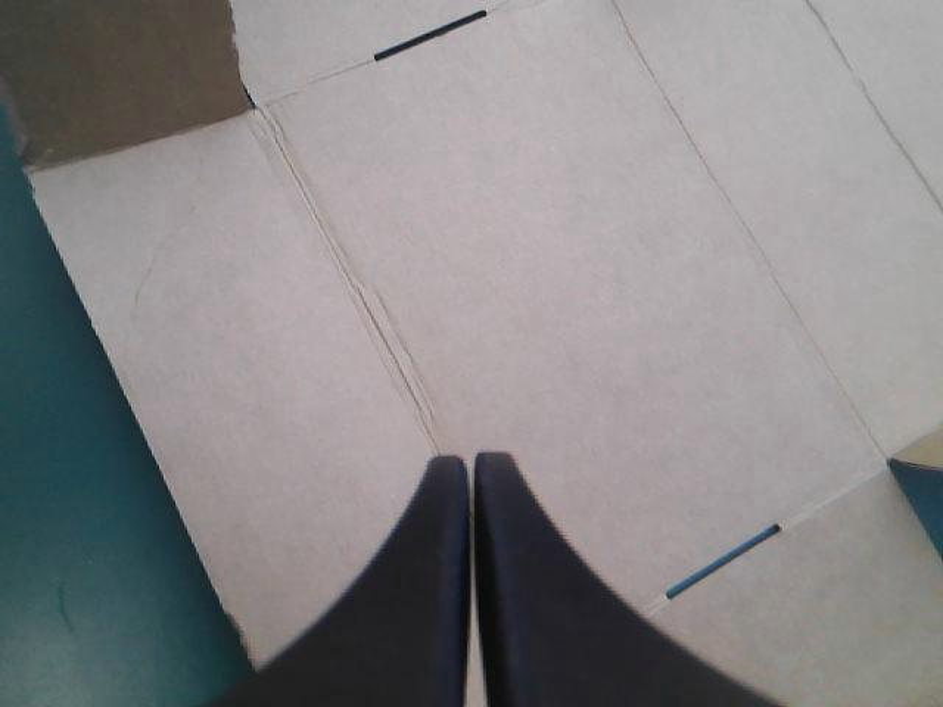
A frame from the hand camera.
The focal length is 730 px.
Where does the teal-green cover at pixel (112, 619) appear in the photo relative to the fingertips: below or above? below
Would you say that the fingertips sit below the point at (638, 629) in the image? no
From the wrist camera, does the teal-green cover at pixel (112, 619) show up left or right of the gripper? left
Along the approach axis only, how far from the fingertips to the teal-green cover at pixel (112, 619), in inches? 5.0 in
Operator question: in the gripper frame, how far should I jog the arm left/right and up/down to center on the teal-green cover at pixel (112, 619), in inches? left 5.5 in and down 5.6 in
